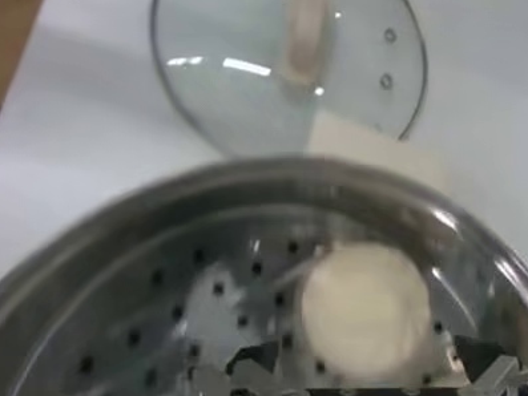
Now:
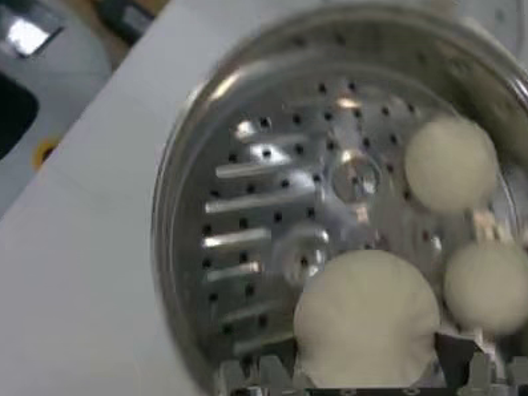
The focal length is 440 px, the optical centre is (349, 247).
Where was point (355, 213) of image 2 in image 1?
out of view
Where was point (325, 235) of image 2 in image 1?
out of view
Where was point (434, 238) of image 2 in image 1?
out of view
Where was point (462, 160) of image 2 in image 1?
[366, 314]
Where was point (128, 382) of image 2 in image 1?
out of view
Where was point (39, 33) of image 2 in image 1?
out of view
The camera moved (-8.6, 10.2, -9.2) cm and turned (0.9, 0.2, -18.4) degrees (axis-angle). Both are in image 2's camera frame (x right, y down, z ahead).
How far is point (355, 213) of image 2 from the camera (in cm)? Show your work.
In image 1: out of view, so can't triangulate
Depth by eye ≈ 33.2 cm
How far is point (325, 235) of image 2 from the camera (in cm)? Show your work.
In image 1: out of view, so can't triangulate
Depth by eye ≈ 32.3 cm
